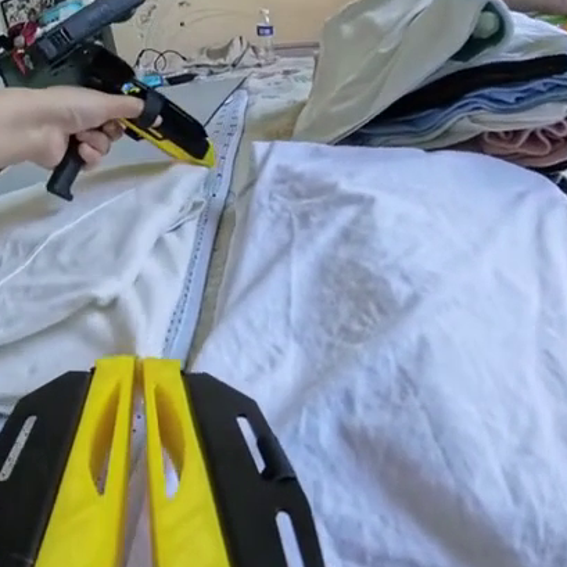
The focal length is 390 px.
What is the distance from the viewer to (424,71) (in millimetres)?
414

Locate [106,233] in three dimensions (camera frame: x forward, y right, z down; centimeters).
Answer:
(33.2, -15.5, -5.0)

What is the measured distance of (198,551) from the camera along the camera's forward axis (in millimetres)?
57

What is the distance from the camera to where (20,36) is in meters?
1.771

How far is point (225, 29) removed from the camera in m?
2.153

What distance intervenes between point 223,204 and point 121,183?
0.132 m

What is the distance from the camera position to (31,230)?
1.166ft

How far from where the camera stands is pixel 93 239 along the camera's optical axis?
326mm

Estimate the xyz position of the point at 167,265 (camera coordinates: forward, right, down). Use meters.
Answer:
(0.303, -0.090, -0.016)

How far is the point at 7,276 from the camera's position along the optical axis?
0.288 meters

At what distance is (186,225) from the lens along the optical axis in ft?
1.186

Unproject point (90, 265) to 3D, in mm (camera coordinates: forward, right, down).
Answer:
(288, -149, -19)

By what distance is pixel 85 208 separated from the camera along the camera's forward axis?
0.388 metres
